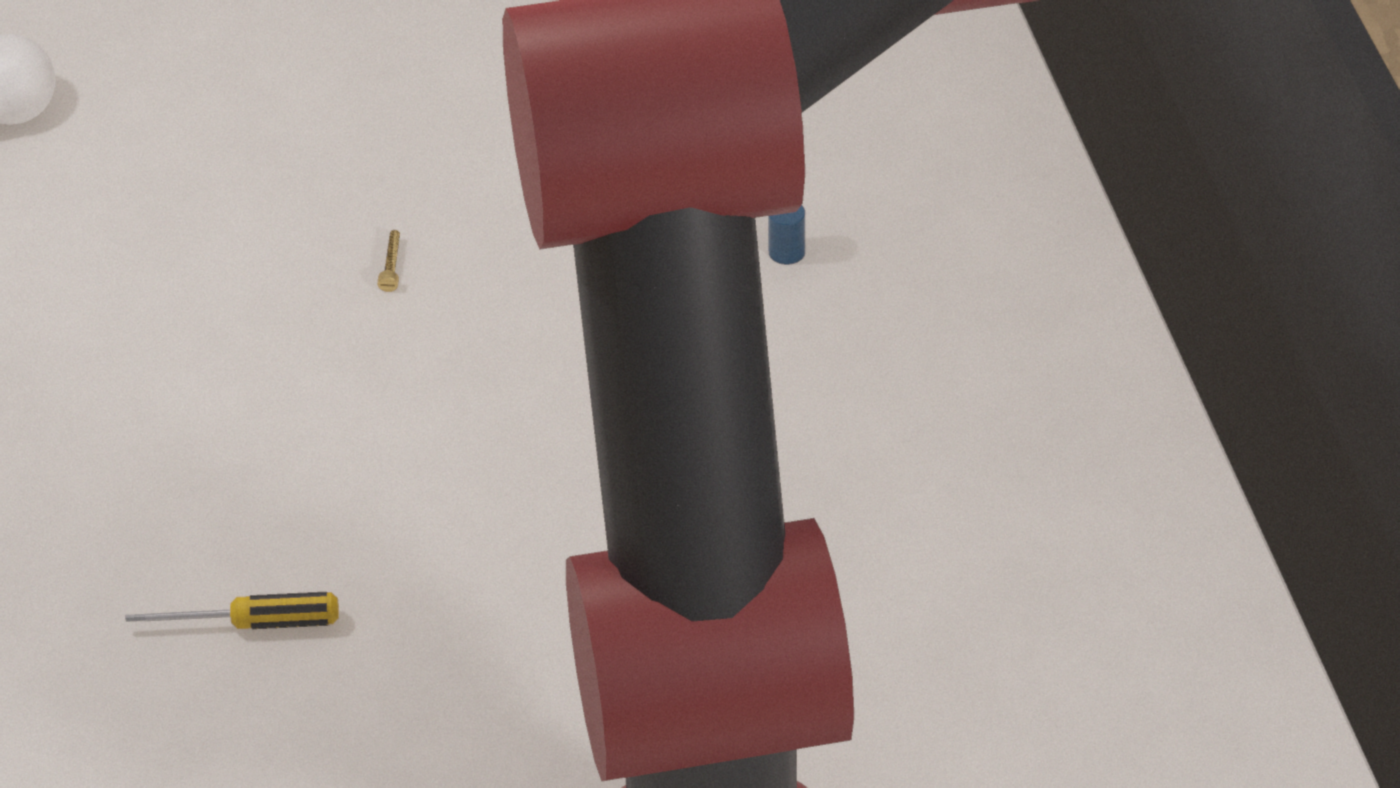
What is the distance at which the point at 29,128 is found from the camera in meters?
2.32

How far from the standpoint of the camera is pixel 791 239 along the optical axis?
2.22 meters

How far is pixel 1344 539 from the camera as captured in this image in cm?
227.0

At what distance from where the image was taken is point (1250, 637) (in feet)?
6.68

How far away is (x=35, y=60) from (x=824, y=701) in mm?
757

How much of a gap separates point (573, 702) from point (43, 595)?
279 mm

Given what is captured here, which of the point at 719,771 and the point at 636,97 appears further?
the point at 719,771

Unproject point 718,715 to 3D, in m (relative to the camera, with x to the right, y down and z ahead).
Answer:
(0.008, 0.137, 1.750)

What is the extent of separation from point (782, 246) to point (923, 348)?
0.10 metres

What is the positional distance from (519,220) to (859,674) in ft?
1.24

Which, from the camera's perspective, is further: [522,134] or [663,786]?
[663,786]

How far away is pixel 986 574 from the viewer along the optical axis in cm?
206.9

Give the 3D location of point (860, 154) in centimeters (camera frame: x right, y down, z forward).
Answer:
(9.0, -13.4, 229.4)

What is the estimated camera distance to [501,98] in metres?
2.33

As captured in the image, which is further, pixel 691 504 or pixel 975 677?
pixel 975 677

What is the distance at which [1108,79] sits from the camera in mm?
2583

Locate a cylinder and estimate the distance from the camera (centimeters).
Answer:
(787, 237), 221.7 centimeters

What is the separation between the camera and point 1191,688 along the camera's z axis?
2014 mm
